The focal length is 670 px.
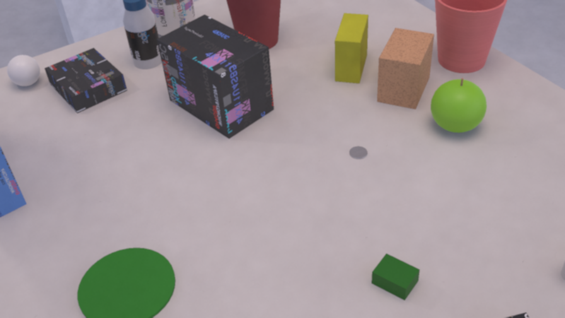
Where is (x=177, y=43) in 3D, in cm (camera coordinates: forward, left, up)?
(81.2, 12.8, 14.0)

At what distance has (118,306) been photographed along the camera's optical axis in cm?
64.0

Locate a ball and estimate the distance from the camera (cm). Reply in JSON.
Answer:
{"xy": [23, 70], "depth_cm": 90.5}

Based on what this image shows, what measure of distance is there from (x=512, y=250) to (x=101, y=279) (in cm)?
41.3

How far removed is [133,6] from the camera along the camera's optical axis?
0.89 meters

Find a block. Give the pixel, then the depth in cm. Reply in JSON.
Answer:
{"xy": [395, 276], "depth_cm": 63.0}

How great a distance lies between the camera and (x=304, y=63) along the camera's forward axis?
93.5 cm

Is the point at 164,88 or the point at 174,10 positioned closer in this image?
the point at 164,88

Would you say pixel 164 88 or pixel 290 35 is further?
pixel 290 35

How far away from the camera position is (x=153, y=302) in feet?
2.10

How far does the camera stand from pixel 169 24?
0.99 m

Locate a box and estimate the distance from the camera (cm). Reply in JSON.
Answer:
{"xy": [351, 48], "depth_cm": 85.6}

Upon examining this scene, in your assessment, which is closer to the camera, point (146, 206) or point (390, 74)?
point (146, 206)

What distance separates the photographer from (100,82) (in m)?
0.88

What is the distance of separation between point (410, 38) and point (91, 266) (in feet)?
1.55

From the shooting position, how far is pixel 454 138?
79.8 centimetres

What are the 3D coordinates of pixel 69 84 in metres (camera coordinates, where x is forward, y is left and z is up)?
(0.880, 0.282, 0.098)

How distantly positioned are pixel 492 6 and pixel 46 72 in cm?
61.0

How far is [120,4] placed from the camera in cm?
215.1

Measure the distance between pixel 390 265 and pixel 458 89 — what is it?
24.7cm
